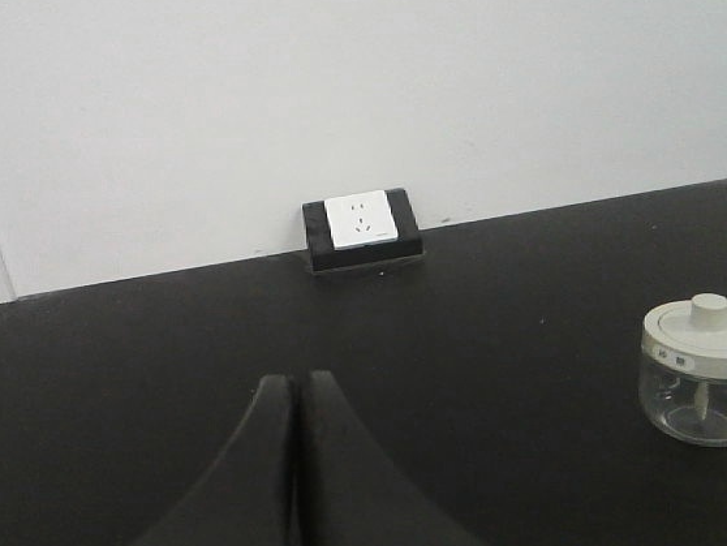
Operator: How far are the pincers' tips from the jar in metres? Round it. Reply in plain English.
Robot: The straight-line distance between the gripper tips and the jar is 0.41 metres.
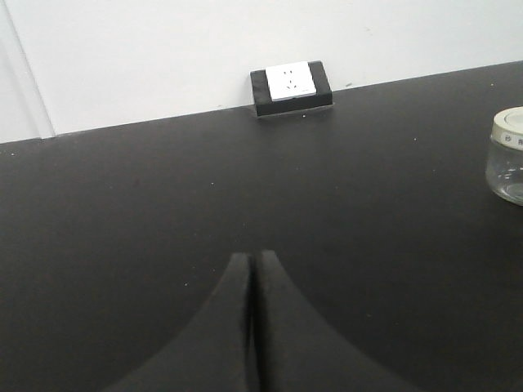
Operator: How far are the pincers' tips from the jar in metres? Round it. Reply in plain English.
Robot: The straight-line distance between the gripper tips and the jar is 0.35 metres.
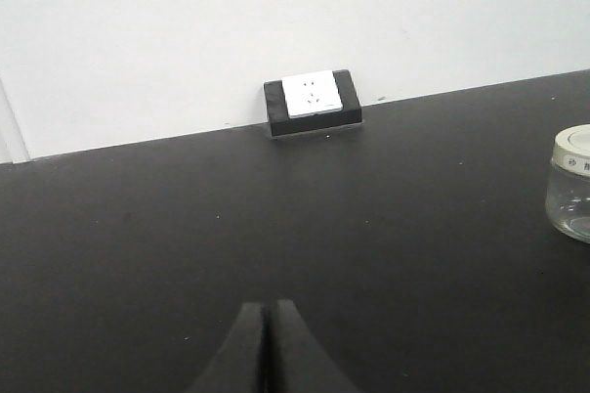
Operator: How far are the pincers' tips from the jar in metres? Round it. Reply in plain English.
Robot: The straight-line distance between the gripper tips and the jar is 0.35 metres.
